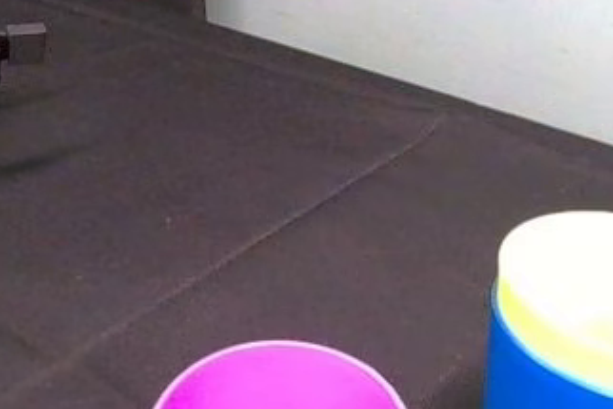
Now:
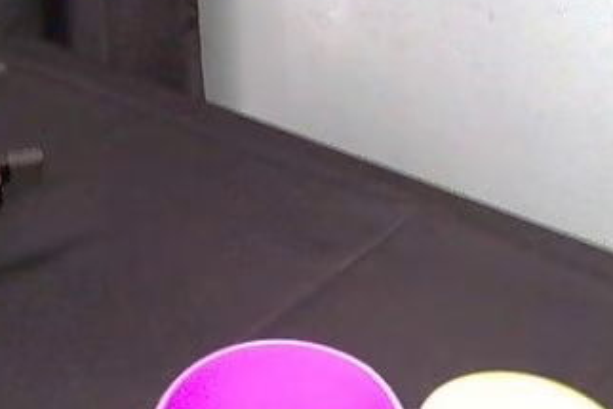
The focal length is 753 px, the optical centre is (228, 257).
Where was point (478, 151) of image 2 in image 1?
[495, 90]
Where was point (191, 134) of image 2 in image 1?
[199, 51]
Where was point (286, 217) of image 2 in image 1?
[305, 126]
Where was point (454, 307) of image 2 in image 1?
[492, 210]
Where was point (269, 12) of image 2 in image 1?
out of view
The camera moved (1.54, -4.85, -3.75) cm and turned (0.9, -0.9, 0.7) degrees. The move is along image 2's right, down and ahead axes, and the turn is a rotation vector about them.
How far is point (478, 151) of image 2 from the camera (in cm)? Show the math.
Match in image 1: (495, 90)
Lens distortion: small
Corrected for the turn = (495, 90) rotated by (-0.9, 0.9, -0.7) degrees = (505, 98)
Disparity in y = 98 − 151 = -53 px
Pixels from centre = 98 − 257 = -159 px
Depth = (focal length × move down − pixels from centre × move ahead) ÷ disparity = (753 × (-4.85) − (-159) × (-3.75)) ÷ (-53) = (-3652.05 − 596.25) ÷ (-53) = -4248.3 ÷ (-53) = 80.2 cm
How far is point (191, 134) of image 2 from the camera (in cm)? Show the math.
Match in image 1: (199, 51)
Lens distortion: small
Corrected for the turn = (199, 51) rotated by (-0.9, 0.9, -0.7) degrees = (209, 64)
Disparity in y = 64 − 134 = -70 px
Pixels from centre = 64 − 257 = -193 px
Depth = (focal length × move down − pixels from centre × move ahead) ÷ disparity = (753 × (-4.85) − (-193) × (-3.75)) ÷ (-70) = (-3652.05 − 723.75) ÷ (-70) = -4375.8 ÷ (-70) = 62.5 cm
